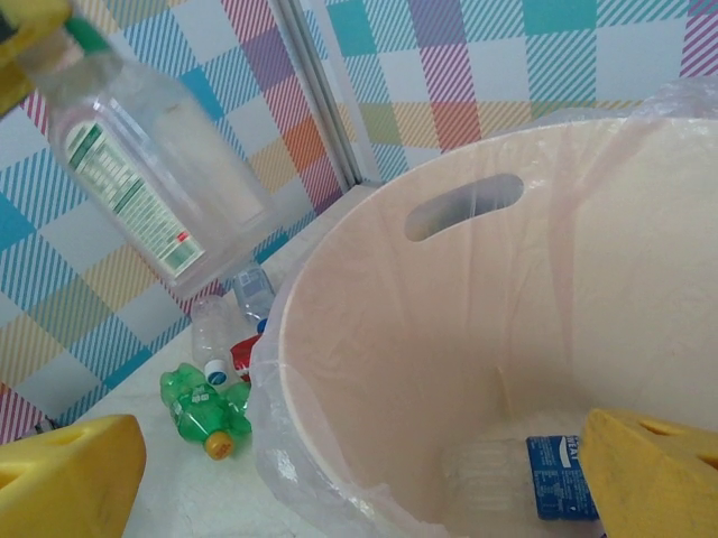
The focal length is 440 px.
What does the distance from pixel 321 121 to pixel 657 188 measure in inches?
29.56

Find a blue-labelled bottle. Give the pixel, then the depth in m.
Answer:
[555,476], 0.338 m

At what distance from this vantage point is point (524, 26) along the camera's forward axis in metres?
0.561

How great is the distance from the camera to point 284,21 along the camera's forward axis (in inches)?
31.46

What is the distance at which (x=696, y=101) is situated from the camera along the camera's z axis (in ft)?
0.763

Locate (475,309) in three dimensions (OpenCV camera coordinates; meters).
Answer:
(0.101, 0.033, 0.366)

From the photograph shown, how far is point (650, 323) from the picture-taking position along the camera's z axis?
322mm

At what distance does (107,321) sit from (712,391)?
0.781 meters

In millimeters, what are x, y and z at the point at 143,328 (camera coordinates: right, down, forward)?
(-371, 103, 771)

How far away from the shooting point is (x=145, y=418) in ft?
2.063

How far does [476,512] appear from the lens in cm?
37.9

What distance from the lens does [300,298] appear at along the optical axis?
0.242 meters

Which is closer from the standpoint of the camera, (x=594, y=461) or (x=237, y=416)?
(x=594, y=461)

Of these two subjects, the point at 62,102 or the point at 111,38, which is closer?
the point at 62,102

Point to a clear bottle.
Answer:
[147,168]

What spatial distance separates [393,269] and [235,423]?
332 mm

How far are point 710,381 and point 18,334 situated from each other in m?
0.814

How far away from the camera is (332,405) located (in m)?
0.253

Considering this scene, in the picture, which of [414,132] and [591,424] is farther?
[414,132]
